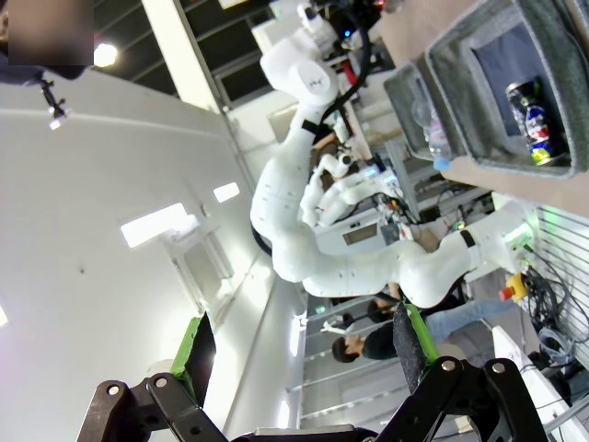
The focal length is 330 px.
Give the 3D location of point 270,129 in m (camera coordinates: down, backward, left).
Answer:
(-1.814, -6.009, 0.418)

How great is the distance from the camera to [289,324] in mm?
4849

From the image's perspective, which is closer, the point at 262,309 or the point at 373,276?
the point at 373,276

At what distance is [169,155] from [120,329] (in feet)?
7.628

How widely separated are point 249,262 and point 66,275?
115.69 inches

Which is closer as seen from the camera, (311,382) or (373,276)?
(373,276)

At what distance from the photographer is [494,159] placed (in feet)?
1.604

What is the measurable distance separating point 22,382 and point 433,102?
1.844 meters

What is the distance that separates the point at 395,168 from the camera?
2132mm

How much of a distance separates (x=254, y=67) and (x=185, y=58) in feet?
4.131

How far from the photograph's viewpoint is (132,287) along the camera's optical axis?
7.137 feet

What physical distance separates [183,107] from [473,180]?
4856mm

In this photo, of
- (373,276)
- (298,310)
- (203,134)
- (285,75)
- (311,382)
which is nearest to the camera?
(285,75)

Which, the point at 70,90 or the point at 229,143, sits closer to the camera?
the point at 70,90

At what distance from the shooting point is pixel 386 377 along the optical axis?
149.19 inches

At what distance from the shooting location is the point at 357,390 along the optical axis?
367.7cm

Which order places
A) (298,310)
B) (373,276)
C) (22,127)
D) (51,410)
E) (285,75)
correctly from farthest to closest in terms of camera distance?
(298,310), (22,127), (51,410), (373,276), (285,75)

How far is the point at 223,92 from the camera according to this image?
18.118ft

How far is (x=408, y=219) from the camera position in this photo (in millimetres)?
2366

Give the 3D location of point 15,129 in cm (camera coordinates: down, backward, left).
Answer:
(-63.3, -155.4, 177.9)

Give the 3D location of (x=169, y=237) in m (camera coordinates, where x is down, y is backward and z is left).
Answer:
(0.079, -2.871, 1.096)

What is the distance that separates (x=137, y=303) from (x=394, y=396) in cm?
299.6

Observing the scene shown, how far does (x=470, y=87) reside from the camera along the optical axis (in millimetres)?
496
